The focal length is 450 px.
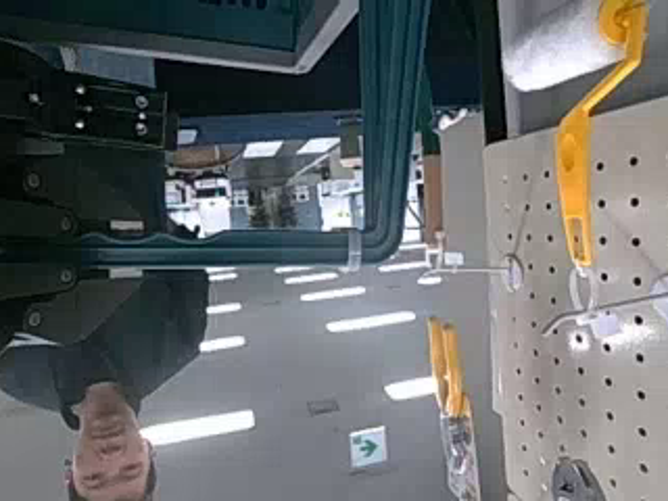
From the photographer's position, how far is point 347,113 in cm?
159.3

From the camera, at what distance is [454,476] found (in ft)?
1.572

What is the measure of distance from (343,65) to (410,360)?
3090 millimetres

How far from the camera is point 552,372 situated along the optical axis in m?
0.430

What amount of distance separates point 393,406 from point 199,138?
2775mm

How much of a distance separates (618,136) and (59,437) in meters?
4.406

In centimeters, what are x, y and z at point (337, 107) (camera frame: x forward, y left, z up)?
(154.5, -1.0, 48.7)

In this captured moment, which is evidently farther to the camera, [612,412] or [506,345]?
[506,345]

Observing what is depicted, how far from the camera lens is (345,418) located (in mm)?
3583

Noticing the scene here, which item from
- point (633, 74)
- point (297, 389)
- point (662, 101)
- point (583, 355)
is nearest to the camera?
point (662, 101)

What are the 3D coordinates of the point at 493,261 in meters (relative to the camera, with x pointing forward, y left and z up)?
(0.502, -0.176, -0.013)

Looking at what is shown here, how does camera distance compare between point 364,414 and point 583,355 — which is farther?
point 364,414

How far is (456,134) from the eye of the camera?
0.611 meters

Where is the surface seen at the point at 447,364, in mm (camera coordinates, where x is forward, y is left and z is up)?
(439, -110, -110)

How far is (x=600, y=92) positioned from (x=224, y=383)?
4.046m

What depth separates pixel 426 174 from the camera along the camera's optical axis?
1.454 feet

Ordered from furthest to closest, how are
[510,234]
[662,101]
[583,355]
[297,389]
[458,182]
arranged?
[297,389] → [458,182] → [510,234] → [583,355] → [662,101]

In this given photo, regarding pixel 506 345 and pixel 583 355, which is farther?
pixel 506 345

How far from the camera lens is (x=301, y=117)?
5.197 ft

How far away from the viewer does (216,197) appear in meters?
6.885

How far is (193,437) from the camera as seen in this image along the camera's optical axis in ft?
11.108

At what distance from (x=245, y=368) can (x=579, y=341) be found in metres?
3.977

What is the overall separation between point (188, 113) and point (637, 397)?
4.629 ft
